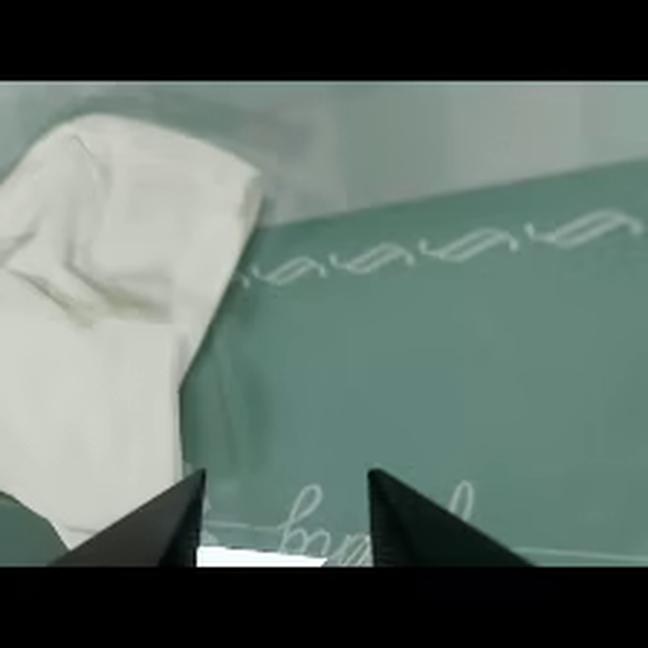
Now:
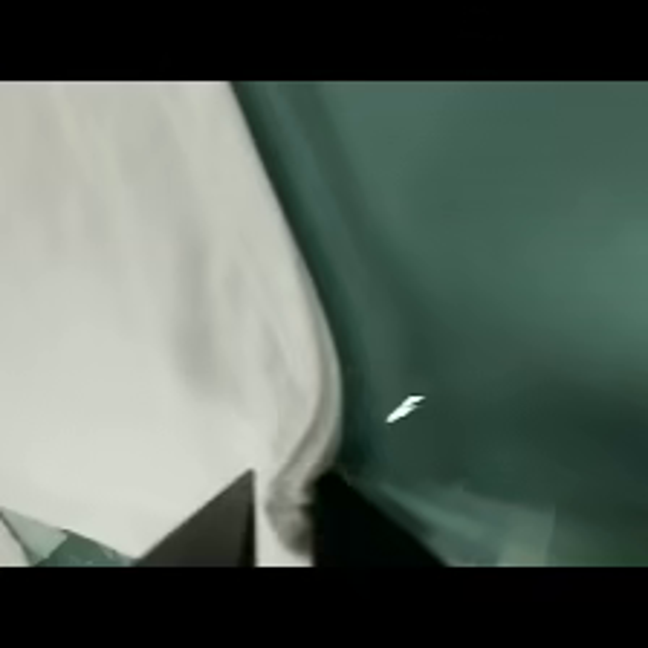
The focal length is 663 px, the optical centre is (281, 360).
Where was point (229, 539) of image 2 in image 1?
on the gripper
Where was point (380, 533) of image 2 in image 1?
on the gripper
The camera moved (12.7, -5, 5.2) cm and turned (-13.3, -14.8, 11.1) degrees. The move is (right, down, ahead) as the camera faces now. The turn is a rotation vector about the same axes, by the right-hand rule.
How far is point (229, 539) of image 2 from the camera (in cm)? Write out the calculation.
In image 1: it moves with the camera, so can't triangulate
Depth by eye: about 14.5 cm
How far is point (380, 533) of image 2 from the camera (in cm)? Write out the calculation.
In image 1: it moves with the camera, so can't triangulate
Depth by eye: about 14.8 cm
